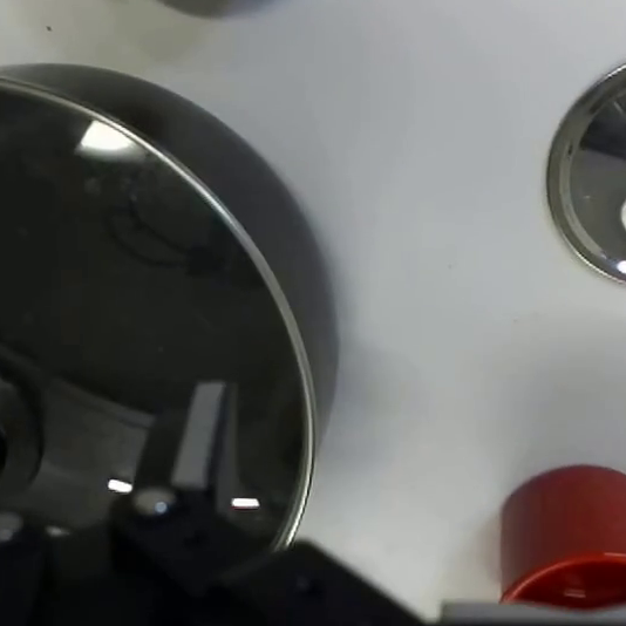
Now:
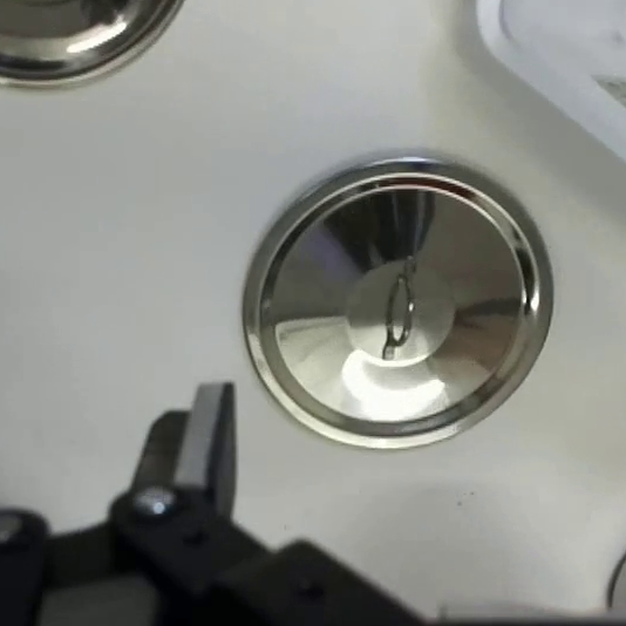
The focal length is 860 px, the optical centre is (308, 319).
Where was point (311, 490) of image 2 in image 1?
[547, 298]
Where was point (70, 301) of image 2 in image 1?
[434, 88]
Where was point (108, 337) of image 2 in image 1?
[449, 124]
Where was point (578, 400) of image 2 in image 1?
out of view
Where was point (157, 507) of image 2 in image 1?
on the gripper
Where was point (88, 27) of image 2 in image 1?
out of view
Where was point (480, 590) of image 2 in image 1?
out of view
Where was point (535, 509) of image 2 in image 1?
out of view
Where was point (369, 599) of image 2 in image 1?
on the gripper
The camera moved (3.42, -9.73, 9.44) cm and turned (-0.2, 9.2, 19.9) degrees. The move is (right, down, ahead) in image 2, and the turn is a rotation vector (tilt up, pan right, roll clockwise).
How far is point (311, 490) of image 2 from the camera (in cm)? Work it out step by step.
Match in image 1: (547, 298)
Lens distortion: small
With the camera's turn undone = (547, 298) rotated by (0.2, -9.2, -19.9) degrees = (385, 241)
Shift in y = 241 - 490 = -249 px
Pixels from centre = 241 - 319 = -78 px
Depth = (focal length * move down - pixels from centre * move ahead) / shift = (860 * (-9.73) - (-78) * 9.44) / (-249) = (-8367.8 - (-736.32)) / (-249) = -7631.48 / (-249) = 30.6 cm
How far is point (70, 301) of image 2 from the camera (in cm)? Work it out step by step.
Match in image 1: (434, 88)
Lens distortion: small
With the camera's turn undone = (434, 88) rotated by (0.2, -9.2, -19.9) degrees = (212, 80)
Shift in y = 80 - 301 = -221 px
Pixels from centre = 80 - 319 = -239 px
Depth = (focal length * move down - pixels from centre * move ahead) / shift = (860 * (-9.73) - (-239) * 9.44) / (-221) = (-8367.8 - (-2256.16)) / (-221) = -6111.64 / (-221) = 27.7 cm
